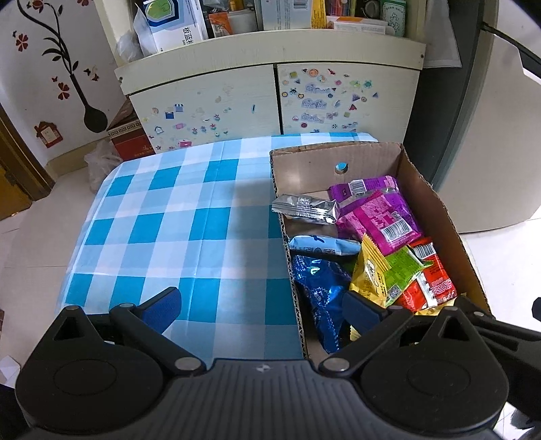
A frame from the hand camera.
farther of the cream cabinet near column 270, row 98 and the pale blue packet near column 321, row 246:
the cream cabinet
depth reading for the tabletop near column 176, row 230:
13.8in
Euclidean distance the tabletop near column 176, row 230 to the cream cabinet near column 270, row 98:
10.6in
range to the cardboard box near column 436, row 210:
10.0in
the spot at column 151, row 336 depth (from camera):
2.9in
front-most of the silver packet near column 304, row 209, the dark blue packet near column 321, row 288:
the dark blue packet
